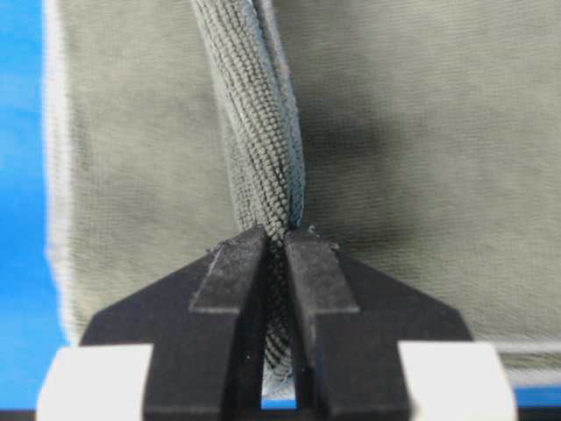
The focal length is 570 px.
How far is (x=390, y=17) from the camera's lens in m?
0.188

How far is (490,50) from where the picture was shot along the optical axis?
0.185m

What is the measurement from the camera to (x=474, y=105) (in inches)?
7.26

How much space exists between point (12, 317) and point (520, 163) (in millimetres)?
191

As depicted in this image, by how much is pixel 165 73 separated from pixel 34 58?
58 mm

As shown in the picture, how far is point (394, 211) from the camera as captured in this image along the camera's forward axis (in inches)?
7.24

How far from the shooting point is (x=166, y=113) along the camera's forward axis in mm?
195

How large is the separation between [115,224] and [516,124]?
13.6 cm

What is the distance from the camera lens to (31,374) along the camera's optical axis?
8.55 inches

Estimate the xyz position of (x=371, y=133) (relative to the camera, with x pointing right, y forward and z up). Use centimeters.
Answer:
(3.1, 18.6, 2.8)

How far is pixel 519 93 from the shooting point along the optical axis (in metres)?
0.184

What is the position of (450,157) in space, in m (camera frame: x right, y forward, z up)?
(0.056, 0.184, 0.020)

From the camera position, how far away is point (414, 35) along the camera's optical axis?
0.612 feet

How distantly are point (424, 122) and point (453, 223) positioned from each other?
0.112ft

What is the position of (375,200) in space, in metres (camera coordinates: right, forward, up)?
(0.032, 0.185, 0.006)

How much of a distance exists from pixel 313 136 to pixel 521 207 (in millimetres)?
70

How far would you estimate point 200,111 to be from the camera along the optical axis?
19.5 cm
